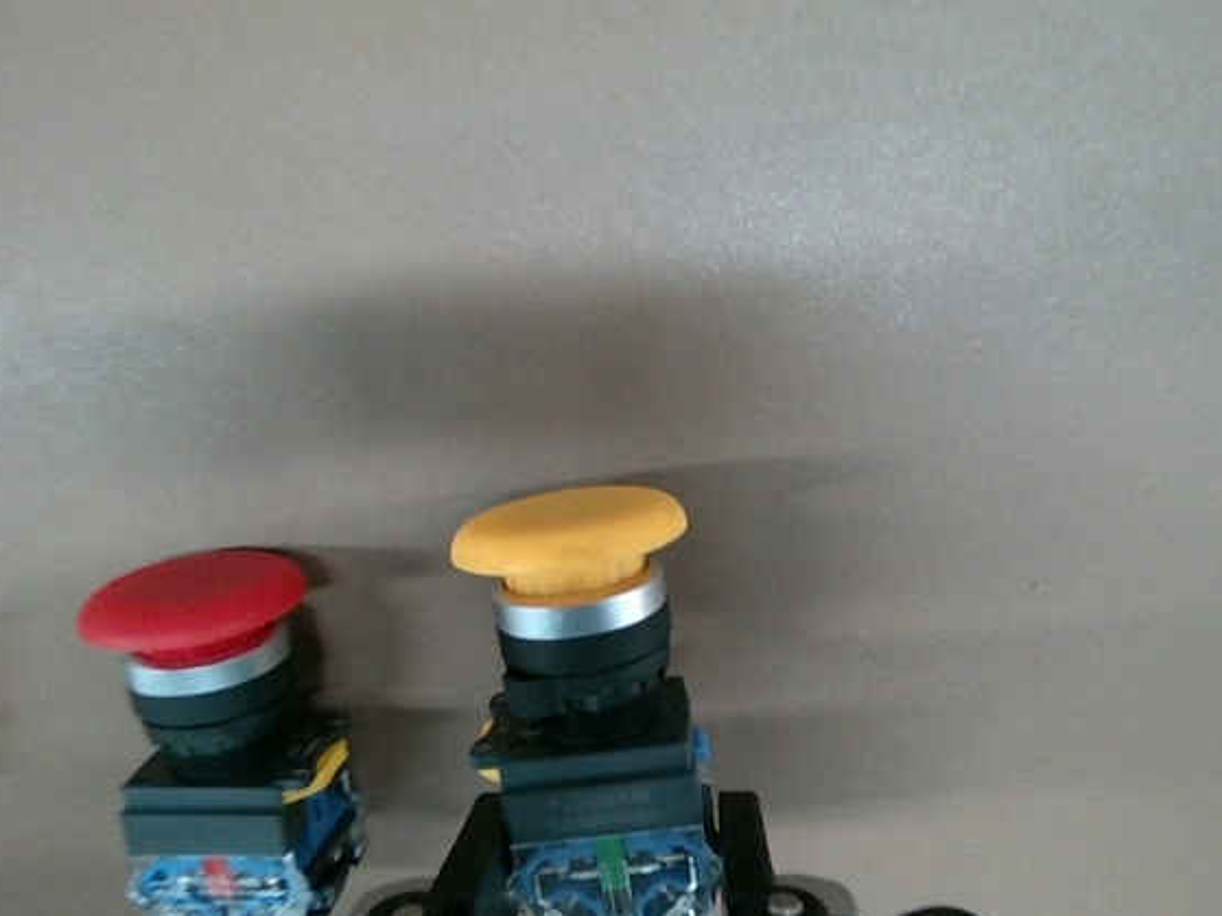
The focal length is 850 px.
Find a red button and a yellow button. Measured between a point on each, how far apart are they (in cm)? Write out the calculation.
Red button: at (193, 611), depth ≈ 15.6 cm
Yellow button: at (571, 541), depth ≈ 14.3 cm
Offset across the image ≈ 7.3 cm
Depth offset = 15.6 − 14.3 = 1.3 cm
Total distance = √(offset across the image² + depth offset²) = √(7.3² + 1.3²) = 7.4 cm
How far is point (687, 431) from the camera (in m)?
0.170
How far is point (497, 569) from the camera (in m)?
0.144
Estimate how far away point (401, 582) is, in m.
0.181
